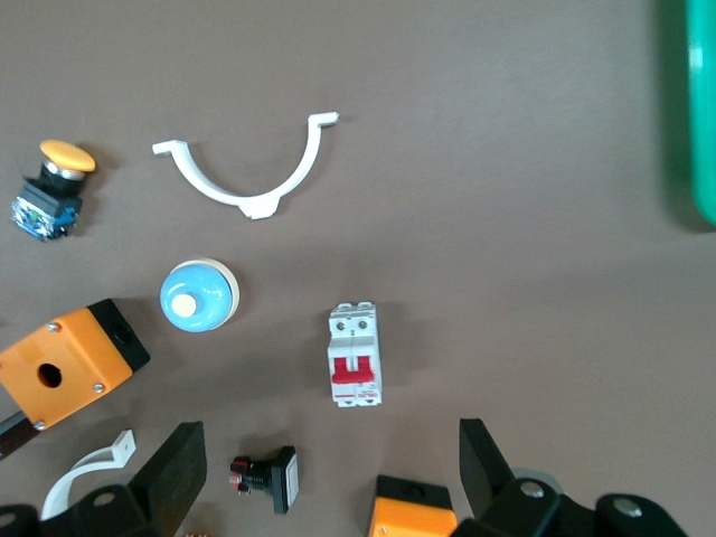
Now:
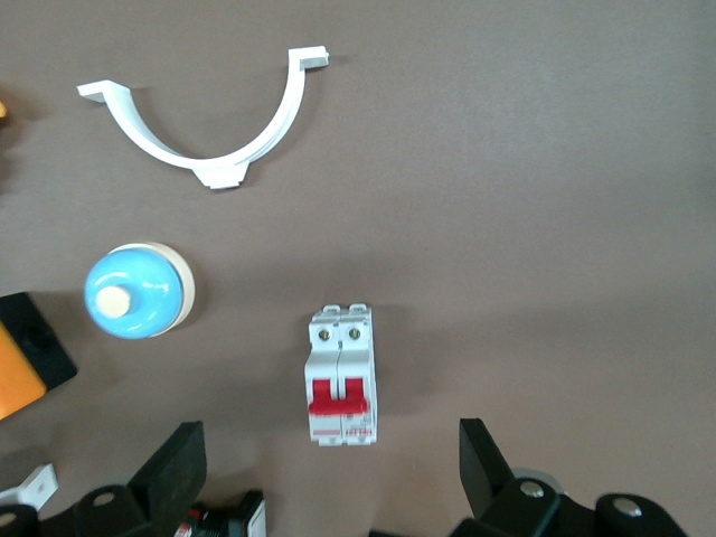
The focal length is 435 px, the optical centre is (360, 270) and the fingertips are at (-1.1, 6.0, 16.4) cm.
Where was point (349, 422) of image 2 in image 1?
[361, 388]
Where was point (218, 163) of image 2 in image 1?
[257, 200]
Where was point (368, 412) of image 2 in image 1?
[374, 380]
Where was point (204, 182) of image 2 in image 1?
[246, 214]
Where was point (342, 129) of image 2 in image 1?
[349, 170]
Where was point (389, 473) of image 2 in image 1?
[392, 428]
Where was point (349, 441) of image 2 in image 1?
[361, 402]
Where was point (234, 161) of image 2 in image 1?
[269, 198]
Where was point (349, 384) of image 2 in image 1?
[360, 360]
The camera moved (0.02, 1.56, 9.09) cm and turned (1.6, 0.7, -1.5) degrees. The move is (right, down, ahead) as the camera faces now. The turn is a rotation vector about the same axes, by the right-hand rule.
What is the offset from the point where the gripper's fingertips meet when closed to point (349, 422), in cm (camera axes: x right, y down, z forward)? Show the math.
Same point in image 1: (361, 388)
Lens distortion: small
Without the rotation = (361, 388) rotated by (-1.6, -0.7, 1.5) degrees = (352, 401)
Parallax in y = 401 - 422 = -21 px
Pixels from centre = 401 - 270 = 131 px
Depth = (focal length * move down - pixels from centre * move ahead) / parallax = (435 * 1.56 - 131 * 9.09) / (-21) = (678.6 - 1190.79) / (-21) = -512.19 / (-21) = 24.4 cm
Right of the camera = (x - centre x) * depth / focal length = (349 - 360) * 24.4 / 435 = -0.6 cm
Down from the camera = (y - centre y) * depth / focal length = (422 - 270) * 24.4 / 435 = 8.5 cm
From the fingertips = (right, down, depth) - fingertips = (-0.6, 8.5, 24.4) - (-1.1, 6.0, 16.4) = (0.5, 2.5, 8.0) cm
Between the fingers? no
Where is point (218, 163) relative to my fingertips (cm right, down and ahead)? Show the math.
Same point in image 1: (257, 200)
Lens distortion: small
Without the rotation = (257, 200) rotated by (-1.6, -0.7, 1.5) degrees = (254, 209)
Parallax in y = 209 - 163 = 46 px
Pixels from centre = 209 - 270 = -61 px
Depth = (focal length * move down - pixels from centre * move ahead) / parallax = (435 * 1.56 - (-61) * 9.09) / 46 = (678.6 - (-554.49)) / 46 = 1233.09 / 46 = 26.8 cm
Right of the camera = (x - centre x) * depth / focal length = (218 - 360) * 26.8 / 435 = -8.7 cm
Down from the camera = (y - centre y) * depth / focal length = (163 - 270) * 26.8 / 435 = -6.6 cm
From the fingertips = (right, down, depth) - fingertips = (-8.7, -6.6, 26.8) - (-1.1, 6.0, 16.4) = (-7.6, -12.6, 10.4) cm
Between the fingers? no
